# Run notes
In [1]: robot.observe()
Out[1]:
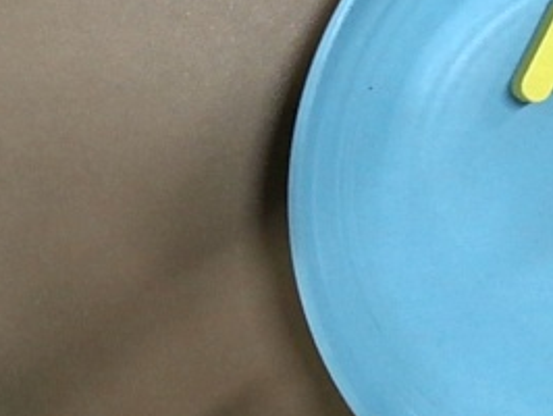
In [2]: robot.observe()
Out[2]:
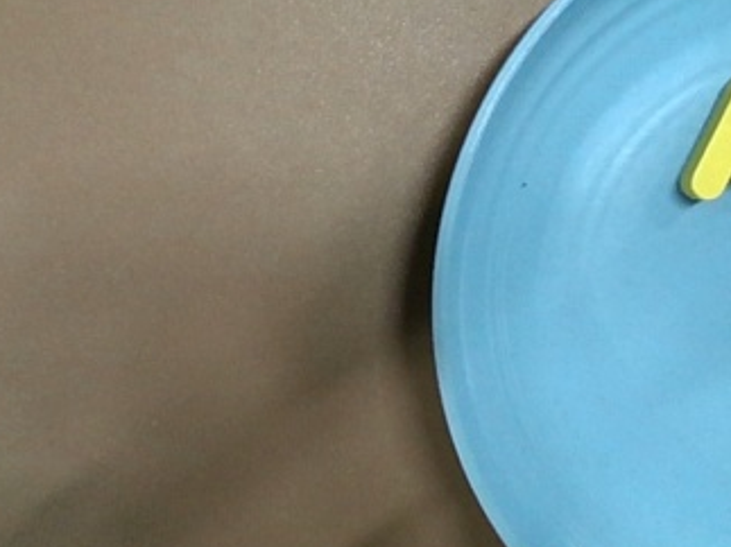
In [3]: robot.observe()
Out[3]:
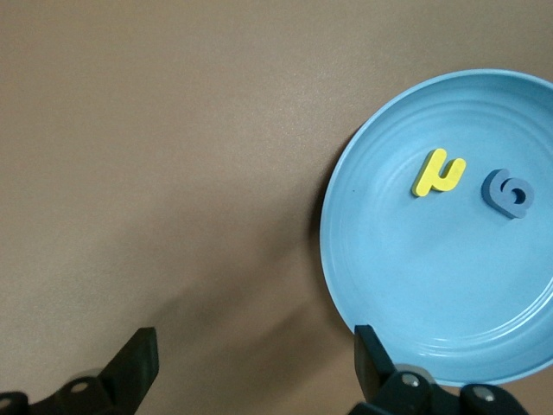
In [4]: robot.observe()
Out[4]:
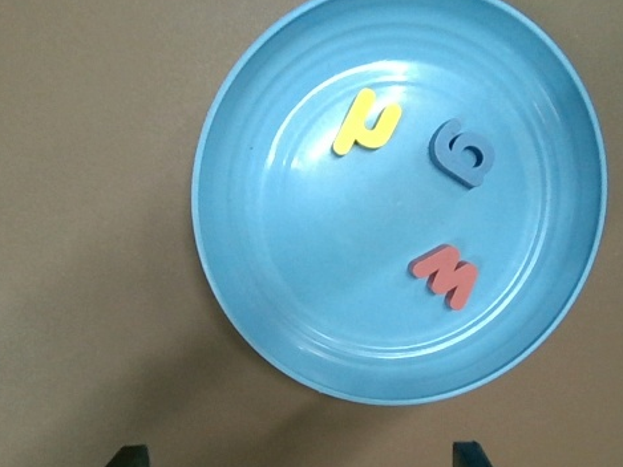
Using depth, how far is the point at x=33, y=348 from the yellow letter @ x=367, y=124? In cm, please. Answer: 19.5 cm
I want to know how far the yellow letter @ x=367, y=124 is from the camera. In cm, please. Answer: 24.8 cm
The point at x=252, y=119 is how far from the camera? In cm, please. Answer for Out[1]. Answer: 22.1 cm
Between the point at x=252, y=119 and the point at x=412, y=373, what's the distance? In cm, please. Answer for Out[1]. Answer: 8.2 cm
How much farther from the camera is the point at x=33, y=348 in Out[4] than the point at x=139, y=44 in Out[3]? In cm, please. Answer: 4.3 cm
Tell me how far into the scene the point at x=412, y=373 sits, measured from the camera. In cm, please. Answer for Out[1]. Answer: 22.7 cm
